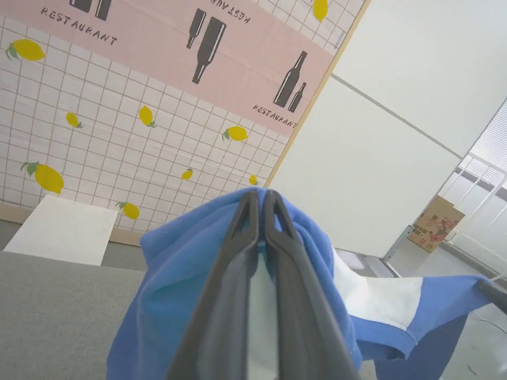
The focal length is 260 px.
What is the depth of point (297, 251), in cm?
7.6
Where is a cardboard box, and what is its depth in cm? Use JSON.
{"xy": [434, 224], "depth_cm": 267.1}
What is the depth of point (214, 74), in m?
0.77
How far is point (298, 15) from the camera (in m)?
0.75
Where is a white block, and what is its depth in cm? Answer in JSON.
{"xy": [62, 229], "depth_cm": 73.0}
